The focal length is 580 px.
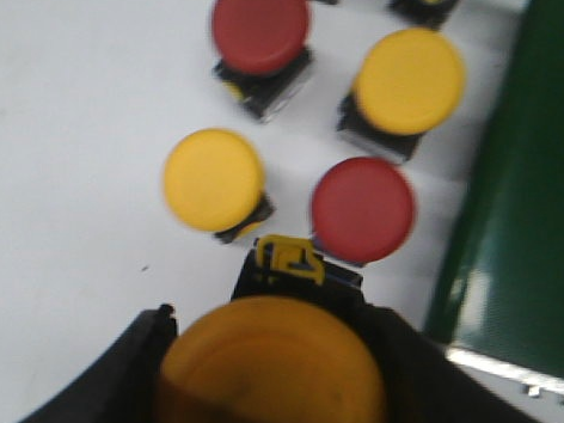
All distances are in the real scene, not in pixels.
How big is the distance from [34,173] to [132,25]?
91 mm

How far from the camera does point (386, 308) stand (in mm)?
121

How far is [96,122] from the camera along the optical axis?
0.978 feet

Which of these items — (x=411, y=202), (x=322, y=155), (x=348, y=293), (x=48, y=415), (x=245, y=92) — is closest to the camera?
(x=48, y=415)

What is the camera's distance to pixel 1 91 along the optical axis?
0.987 feet

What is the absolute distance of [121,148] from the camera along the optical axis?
296mm

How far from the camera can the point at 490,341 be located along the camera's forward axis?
0.696 ft

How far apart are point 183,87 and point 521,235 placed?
175mm

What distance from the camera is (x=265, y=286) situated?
12.2 centimetres

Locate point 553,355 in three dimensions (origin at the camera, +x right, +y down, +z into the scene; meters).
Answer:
(0.096, 0.051, 0.211)

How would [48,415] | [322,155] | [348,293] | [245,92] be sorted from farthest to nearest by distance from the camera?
[322,155]
[245,92]
[348,293]
[48,415]

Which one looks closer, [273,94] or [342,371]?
[342,371]

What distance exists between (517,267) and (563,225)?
0.02m

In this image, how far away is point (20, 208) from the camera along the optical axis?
11.63 inches

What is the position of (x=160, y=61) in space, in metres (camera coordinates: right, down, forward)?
(-0.062, -0.077, 0.299)

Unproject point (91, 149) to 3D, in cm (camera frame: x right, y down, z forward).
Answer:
(-9.7, -3.1, 29.7)

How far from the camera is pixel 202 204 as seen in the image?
21.6cm

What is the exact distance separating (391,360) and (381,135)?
17.0 centimetres

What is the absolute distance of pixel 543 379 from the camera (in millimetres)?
210

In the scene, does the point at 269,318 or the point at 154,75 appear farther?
the point at 154,75

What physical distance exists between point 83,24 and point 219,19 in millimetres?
116

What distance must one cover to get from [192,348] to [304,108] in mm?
215

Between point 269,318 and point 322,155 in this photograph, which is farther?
point 322,155
